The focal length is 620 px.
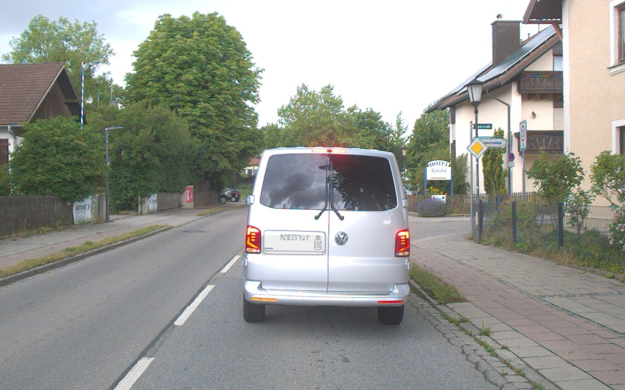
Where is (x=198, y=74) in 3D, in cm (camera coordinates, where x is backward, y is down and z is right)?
(-4563, -850, -844)

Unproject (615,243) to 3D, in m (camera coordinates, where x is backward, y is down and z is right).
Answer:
(-10.85, 0.79, 5.23)

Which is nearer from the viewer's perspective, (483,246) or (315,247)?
(315,247)

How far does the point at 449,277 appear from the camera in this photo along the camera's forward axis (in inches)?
410

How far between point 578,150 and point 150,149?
22025 mm

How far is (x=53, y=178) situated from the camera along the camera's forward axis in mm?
20123

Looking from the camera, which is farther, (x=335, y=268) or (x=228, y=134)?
(x=228, y=134)

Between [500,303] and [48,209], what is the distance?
51.2 ft

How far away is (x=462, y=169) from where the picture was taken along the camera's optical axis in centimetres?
4034

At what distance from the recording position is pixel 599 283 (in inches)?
374

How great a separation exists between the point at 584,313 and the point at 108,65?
42.0 metres

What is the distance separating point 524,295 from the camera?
886cm

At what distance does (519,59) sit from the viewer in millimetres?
34486

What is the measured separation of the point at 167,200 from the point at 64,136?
58.0 ft

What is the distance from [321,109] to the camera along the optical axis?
254ft

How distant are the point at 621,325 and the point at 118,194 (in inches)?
1155

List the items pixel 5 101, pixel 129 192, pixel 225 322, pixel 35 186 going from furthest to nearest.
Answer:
pixel 5 101 → pixel 129 192 → pixel 35 186 → pixel 225 322

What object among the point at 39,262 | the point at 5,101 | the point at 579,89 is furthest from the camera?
the point at 5,101

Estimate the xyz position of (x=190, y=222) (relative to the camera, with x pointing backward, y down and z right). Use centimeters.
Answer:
(-2810, 118, -553)

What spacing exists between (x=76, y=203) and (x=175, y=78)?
25.0 metres

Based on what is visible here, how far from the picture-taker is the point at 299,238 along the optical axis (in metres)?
6.46

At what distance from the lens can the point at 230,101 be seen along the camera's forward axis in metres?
46.1

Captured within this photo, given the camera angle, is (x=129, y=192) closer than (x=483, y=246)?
No
